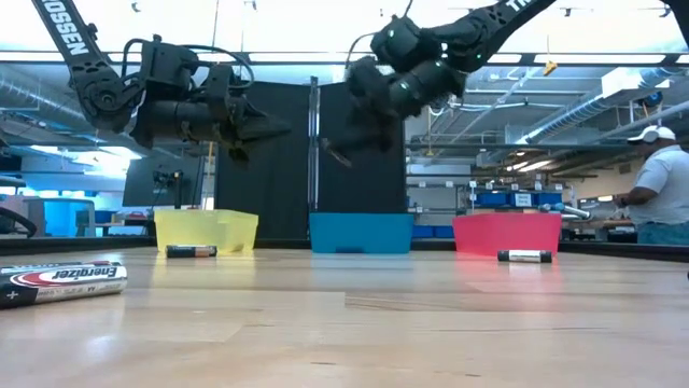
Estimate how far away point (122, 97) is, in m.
0.452
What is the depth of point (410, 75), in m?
0.492
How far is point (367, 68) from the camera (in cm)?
42.8
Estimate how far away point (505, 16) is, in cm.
47.1
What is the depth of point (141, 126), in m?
0.489
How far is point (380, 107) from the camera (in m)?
0.439
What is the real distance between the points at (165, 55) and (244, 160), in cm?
18.2
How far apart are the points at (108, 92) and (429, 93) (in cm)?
42.1
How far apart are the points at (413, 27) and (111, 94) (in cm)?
42.6
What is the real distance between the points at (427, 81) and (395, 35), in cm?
9.1
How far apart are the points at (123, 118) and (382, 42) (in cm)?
37.5
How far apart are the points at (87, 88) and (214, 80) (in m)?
0.160
